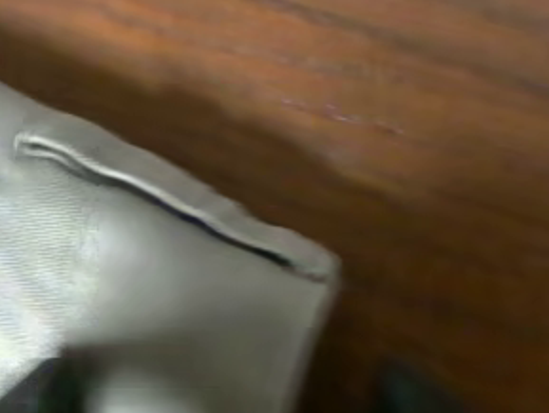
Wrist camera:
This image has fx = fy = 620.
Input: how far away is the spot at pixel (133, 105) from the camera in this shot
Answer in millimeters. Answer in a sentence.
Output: In this image, the depth of the spot at pixel (133, 105) is roughly 118 mm.
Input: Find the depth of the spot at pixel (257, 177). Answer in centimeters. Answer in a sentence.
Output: The spot at pixel (257, 177) lies at roughly 11.1 cm from the camera.
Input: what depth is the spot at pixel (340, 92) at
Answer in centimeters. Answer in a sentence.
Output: From the viewpoint of this photo, the spot at pixel (340, 92) is 10.9 cm away.
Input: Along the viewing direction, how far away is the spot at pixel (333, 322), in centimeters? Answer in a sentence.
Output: Measured from the camera, the spot at pixel (333, 322) is 10.6 cm away.
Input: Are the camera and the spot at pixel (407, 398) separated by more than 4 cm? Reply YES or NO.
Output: YES
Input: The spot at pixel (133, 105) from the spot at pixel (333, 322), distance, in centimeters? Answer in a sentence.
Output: Going straight from the spot at pixel (133, 105) to the spot at pixel (333, 322) covers 5.5 cm.
